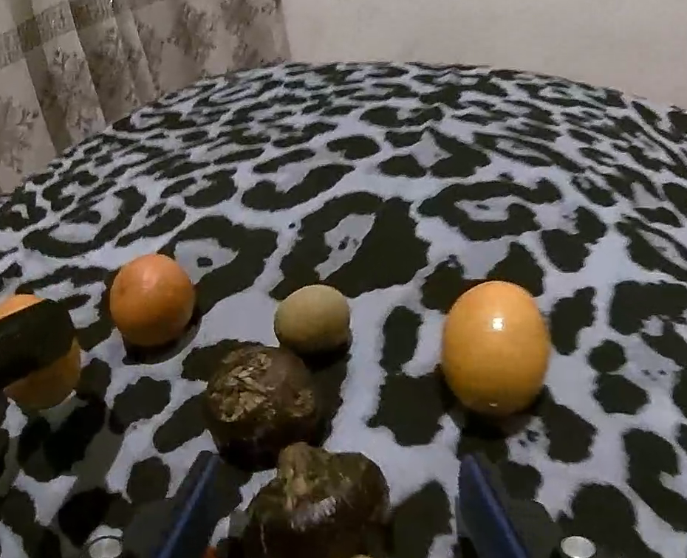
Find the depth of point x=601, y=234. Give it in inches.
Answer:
Maybe 7.8 inches.
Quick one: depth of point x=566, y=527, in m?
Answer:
Point x=566, y=527 sits about 0.109 meters away.
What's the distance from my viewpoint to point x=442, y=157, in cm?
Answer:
Maybe 26.5 centimeters.
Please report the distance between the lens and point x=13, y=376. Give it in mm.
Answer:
I'd estimate 99 millimeters.
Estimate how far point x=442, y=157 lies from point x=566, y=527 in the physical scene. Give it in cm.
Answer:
That's roughly 21.4 centimeters.
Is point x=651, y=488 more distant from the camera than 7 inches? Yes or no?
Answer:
no
